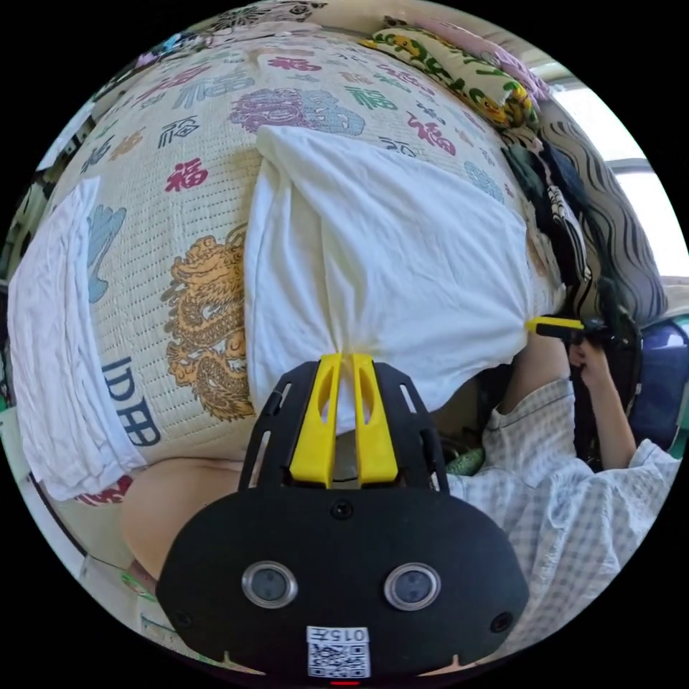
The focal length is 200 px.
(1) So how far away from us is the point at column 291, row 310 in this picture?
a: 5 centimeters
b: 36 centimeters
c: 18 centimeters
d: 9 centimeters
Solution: c: 18 centimeters
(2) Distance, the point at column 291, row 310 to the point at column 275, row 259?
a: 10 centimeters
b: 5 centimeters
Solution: b: 5 centimeters
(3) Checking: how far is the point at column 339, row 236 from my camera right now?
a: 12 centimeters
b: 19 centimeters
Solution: b: 19 centimeters
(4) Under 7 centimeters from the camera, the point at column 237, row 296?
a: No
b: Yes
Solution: a: No
